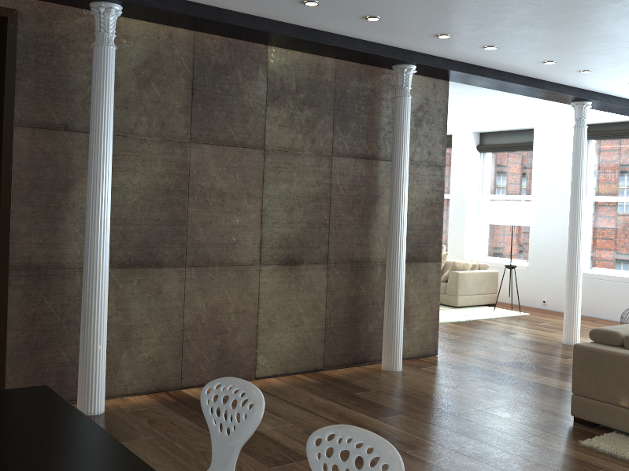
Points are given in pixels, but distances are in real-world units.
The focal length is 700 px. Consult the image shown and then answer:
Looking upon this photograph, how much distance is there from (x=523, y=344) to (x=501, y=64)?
338 cm

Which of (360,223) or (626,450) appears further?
(360,223)

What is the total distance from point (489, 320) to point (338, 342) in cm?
416

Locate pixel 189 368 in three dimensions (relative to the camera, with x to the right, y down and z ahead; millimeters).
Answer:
(-1020, 1083, 5684)

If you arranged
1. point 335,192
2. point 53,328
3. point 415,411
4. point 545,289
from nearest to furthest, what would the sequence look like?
point 53,328 < point 415,411 < point 335,192 < point 545,289

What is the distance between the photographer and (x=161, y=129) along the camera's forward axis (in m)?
5.40

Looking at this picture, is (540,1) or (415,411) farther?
(415,411)

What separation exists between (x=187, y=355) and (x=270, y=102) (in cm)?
226

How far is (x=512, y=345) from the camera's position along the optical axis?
27.2 ft

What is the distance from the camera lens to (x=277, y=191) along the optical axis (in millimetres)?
6112

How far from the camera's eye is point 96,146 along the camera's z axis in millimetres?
4807

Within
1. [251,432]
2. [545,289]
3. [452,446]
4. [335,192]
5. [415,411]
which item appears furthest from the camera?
[545,289]

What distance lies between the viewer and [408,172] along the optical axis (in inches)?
263

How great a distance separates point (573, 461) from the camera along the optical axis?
4.50 meters

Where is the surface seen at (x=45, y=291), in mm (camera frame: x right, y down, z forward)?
(-1928, 401, 4930)

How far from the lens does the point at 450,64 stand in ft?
22.1

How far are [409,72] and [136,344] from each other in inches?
138

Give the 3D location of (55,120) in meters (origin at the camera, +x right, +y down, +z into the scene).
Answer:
(-1.85, -0.82, 4.89)

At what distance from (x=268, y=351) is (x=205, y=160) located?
5.81 ft

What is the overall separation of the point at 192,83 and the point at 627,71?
173 inches

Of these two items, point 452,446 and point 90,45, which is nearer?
point 452,446

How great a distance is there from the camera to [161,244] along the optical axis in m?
5.47

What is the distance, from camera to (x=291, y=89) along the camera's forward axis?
6138 millimetres
